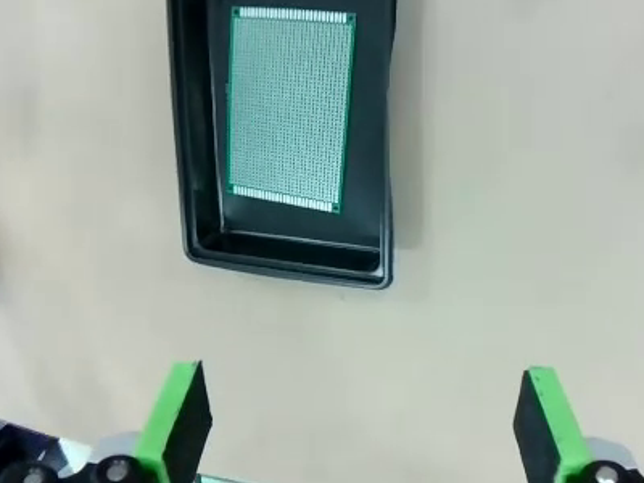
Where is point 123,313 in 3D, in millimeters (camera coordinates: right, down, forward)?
(-167, 61, 463)

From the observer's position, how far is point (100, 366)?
50.3 cm

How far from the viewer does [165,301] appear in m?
0.44

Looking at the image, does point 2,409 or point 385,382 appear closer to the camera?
point 385,382

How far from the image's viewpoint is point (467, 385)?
359 mm

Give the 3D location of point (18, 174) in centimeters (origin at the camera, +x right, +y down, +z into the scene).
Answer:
(-27.1, -5.7, 46.3)

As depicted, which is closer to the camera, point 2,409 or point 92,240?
point 92,240

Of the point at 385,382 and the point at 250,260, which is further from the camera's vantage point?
the point at 385,382

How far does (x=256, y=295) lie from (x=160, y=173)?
0.11m

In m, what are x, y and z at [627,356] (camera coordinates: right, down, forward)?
(0.183, 0.071, 0.310)

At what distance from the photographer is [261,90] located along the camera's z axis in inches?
13.53

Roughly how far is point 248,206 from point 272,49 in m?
0.10

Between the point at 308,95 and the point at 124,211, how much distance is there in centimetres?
18.0

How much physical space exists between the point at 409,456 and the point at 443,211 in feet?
0.62

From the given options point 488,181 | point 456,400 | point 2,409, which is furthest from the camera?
point 2,409

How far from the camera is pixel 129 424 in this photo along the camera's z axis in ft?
1.70

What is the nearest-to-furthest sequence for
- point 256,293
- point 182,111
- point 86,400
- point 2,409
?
point 182,111
point 256,293
point 86,400
point 2,409

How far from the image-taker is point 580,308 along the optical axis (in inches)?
12.32

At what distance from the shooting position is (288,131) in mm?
346

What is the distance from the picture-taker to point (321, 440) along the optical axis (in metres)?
0.42

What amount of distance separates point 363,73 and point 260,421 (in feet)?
0.92

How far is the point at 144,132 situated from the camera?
391mm

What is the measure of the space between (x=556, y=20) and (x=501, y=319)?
177mm
